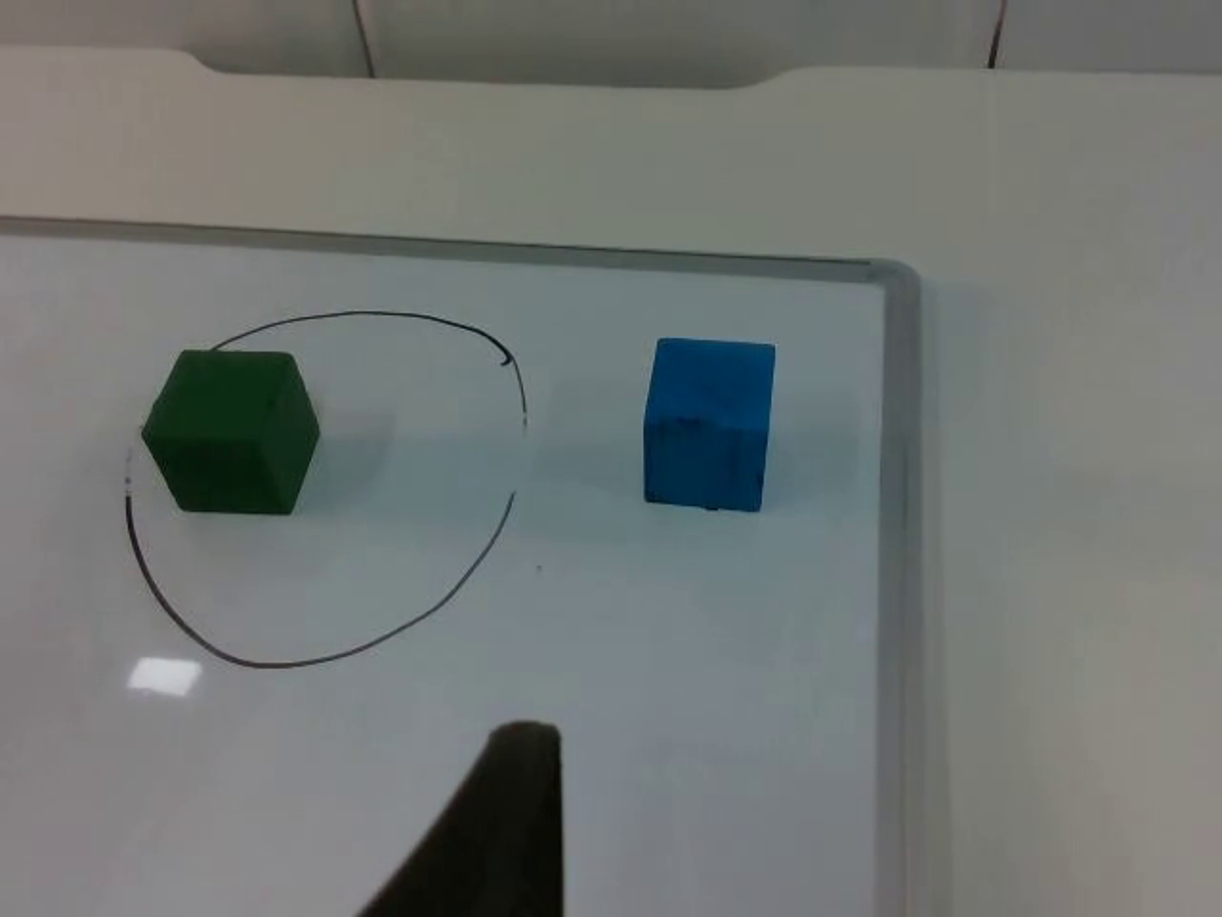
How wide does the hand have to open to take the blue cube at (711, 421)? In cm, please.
4.7 cm.
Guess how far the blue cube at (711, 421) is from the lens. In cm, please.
44.3 cm.
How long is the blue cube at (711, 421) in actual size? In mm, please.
68 mm.
